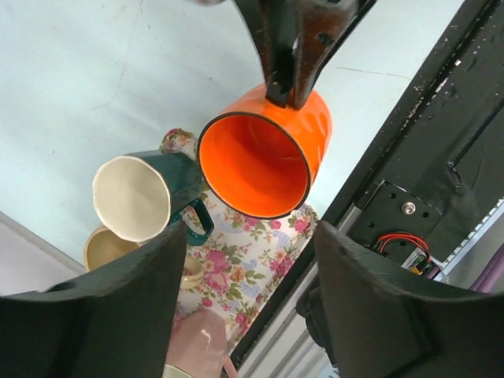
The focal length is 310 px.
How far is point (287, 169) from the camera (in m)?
0.27
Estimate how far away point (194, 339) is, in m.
0.36
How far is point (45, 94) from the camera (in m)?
0.41
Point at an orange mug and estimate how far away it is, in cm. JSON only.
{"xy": [261, 150], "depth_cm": 28.1}
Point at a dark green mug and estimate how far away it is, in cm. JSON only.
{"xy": [142, 189], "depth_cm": 30.2}
